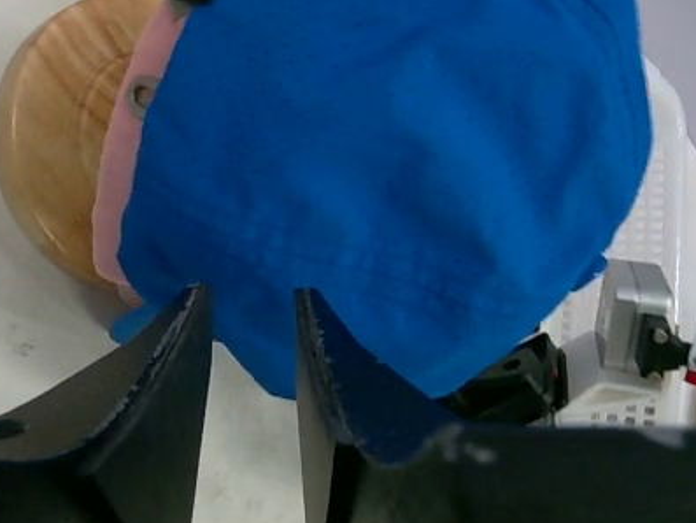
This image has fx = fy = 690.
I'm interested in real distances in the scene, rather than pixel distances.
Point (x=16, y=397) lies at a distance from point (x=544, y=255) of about 24.8 cm.
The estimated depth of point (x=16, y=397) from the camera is 30.9 cm.
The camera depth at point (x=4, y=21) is 29.9 cm.
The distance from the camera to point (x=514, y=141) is 17.2 cm.
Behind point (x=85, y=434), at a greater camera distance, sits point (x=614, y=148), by 11.1 cm.
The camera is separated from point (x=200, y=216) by 17.1 cm.
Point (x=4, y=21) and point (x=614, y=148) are 26.8 cm apart.
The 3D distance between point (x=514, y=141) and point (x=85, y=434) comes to 13.1 cm.
